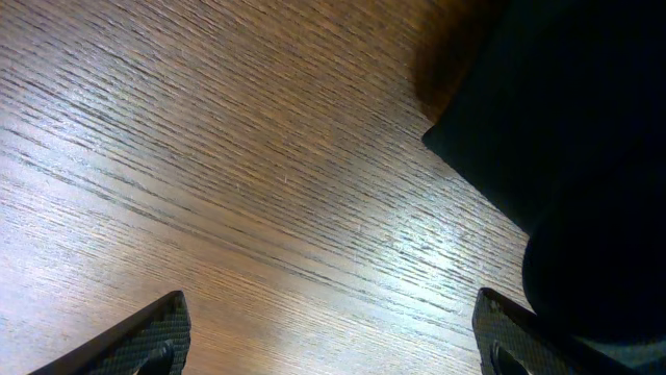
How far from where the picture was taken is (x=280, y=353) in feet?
0.574

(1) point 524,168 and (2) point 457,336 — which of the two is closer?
(1) point 524,168

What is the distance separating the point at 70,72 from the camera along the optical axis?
0.094 m

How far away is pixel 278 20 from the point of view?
0.082m

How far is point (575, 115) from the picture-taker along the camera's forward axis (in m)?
0.077

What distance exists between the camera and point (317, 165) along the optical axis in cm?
10.6

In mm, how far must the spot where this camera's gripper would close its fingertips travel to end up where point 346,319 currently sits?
63

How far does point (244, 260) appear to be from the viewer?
0.135 metres

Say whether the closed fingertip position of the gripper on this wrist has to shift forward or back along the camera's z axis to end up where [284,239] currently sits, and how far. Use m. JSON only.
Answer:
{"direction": "forward", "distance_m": 0.030}

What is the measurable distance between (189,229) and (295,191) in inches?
1.81

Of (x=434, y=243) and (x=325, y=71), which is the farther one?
(x=434, y=243)

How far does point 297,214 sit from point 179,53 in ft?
0.198

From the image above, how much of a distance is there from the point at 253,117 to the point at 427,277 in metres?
0.089

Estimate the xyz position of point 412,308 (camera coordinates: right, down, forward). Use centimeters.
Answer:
(3.4, 5.2, 14.5)

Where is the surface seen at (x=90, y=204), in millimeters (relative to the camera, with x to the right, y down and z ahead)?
(-90, 6, 123)

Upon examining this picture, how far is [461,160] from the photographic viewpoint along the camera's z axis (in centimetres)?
8.7

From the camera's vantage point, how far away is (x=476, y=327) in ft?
0.312

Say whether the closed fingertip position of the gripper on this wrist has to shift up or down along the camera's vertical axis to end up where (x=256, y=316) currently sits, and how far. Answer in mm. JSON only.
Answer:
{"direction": "down", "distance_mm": 26}

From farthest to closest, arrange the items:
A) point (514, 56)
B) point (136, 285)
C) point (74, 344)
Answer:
point (74, 344) > point (136, 285) > point (514, 56)

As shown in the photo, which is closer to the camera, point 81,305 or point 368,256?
point 368,256

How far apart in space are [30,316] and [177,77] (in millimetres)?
167

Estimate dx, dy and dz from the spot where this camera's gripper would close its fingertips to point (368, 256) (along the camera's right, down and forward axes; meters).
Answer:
(0.014, -0.008, 0.033)

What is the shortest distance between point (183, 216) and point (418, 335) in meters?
0.116

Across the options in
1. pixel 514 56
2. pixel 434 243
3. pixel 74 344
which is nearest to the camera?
pixel 514 56

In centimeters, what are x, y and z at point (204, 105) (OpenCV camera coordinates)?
(-3.7, -2.4, 9.7)

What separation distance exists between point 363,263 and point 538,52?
8.8cm

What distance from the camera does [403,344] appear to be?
0.161 meters
